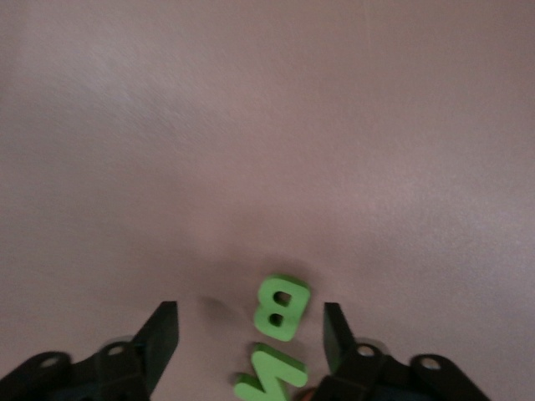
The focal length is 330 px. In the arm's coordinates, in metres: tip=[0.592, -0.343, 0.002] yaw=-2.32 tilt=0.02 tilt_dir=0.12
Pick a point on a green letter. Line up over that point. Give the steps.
Green letter: at (277, 317)
Spot straight below the gripper: (250, 320)
Error right in the image ≈ 0.014 m
Error up in the image ≈ 0.002 m
Image right, in the arm's axes = (cos(yaw), sin(yaw)) = (cos(-2.32), sin(-2.32)) = (-0.681, -0.732)
Image up, in the arm's axes = (-sin(yaw), cos(yaw)) = (0.732, -0.681)
Move = error right · image right + error up · image up = 0.014 · (-0.681, -0.732) + 0.002 · (0.732, -0.681) = (-0.008, -0.012) m
New position = tip + move = (0.592, -0.343) + (-0.008, -0.012) = (0.584, -0.355) m
Distance to move = √((-0.008)² + (-0.012)²) = 0.014 m
Lined up to begin with (within 0.02 m)? 0.014 < 0.02, so yes
